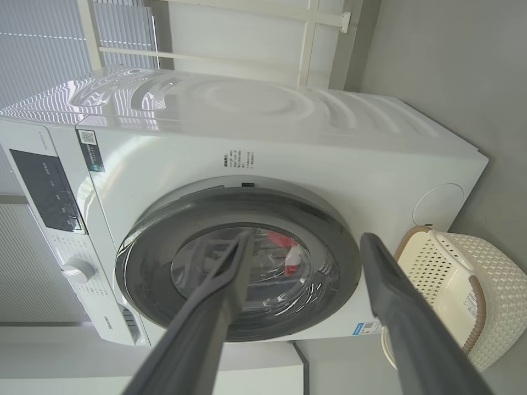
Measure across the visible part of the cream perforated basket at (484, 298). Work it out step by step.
True span ≈ 22.1 cm
Opposite edges: (431, 228), (516, 341)
Span in the image = sqrt((516 - 431)^2 + (341 - 228)^2) = 141 px
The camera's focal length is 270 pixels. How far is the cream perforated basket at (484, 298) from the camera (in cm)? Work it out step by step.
Distance from the camera = focal length * true span / span in the image = 270 * 22.1 / 141 = 42.3 cm
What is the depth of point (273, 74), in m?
1.278
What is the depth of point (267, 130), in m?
0.453
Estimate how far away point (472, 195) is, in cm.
56.7
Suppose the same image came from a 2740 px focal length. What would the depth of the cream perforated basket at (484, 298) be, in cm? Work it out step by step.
Distance from the camera = focal length * true span / span in the image = 2740 * 22.1 / 141 = 429.5 cm
